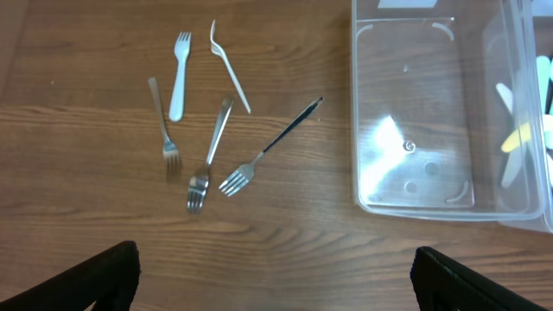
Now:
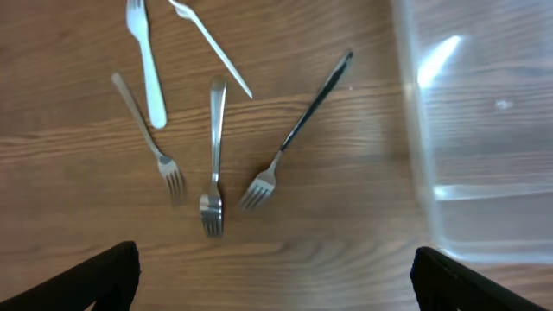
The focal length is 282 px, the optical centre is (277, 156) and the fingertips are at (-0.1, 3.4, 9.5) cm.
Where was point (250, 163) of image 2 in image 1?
[237, 158]
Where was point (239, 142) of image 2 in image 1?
[233, 142]
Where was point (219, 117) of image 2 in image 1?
[222, 122]
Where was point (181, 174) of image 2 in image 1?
[180, 158]
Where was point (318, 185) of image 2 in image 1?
[284, 182]
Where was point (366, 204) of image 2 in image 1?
[317, 201]
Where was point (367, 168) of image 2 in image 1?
[322, 175]
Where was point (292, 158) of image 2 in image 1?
[269, 159]
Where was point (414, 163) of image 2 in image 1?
[353, 176]
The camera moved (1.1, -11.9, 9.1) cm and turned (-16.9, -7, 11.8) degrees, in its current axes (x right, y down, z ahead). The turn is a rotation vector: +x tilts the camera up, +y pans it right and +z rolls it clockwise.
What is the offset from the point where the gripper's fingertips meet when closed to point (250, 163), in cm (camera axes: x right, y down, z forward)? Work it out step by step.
In image 1: (237, 158)
Lens distortion: small
Without the rotation = (237, 158) rotated by (16.9, 7, -11.8) degrees = (263, 78)
Shift in y = 78 − 163 = -85 px
Pixels from centre = 78 − 156 = -78 px
Depth = (focal length × move down − pixels from centre × move ahead) / shift = (282 × (-11.9) − (-78) × 9.1) / (-85) = (-3355.8 − (-709.8)) / (-85) = -2646 / (-85) = 31.1 cm
Right of the camera = (x − centre x) × depth / focal length = (250 − 277) × 31.1 / 282 = -3.0 cm
Down from the camera = (y − centre y) × depth / focal length = (163 − 156) × 31.1 / 282 = 0.8 cm
Offset = (right, down, depth) − fingertips = (-3.0, 0.8, 31.1) − (-0.1, 3.4, 9.5) = (-2.9, -2.6, 21.6) cm
Would closing now pinch that exact spot? no
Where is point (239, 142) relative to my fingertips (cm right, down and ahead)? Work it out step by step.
In image 1: (233, 142)
Lens distortion: small
Without the rotation = (233, 142) rotated by (16.9, 7, -11.8) degrees = (255, 62)
Shift in y = 62 − 142 = -80 px
Pixels from centre = 62 − 156 = -94 px
Depth = (focal length × move down − pixels from centre × move ahead) / shift = (282 × (-11.9) − (-94) × 9.1) / (-80) = (-3355.8 − (-855.4)) / (-80) = -2500.4 / (-80) = 31.3 cm
Right of the camera = (x − centre x) × depth / focal length = (239 − 277) × 31.3 / 282 = -4.2 cm
Down from the camera = (y − centre y) × depth / focal length = (142 − 156) × 31.3 / 282 = -1.6 cm
Offset = (right, down, depth) − fingertips = (-4.2, -1.6, 31.3) − (-0.1, 3.4, 9.5) = (-4.1, -5.0, 21.8) cm
Would closing now pinch that exact spot? no
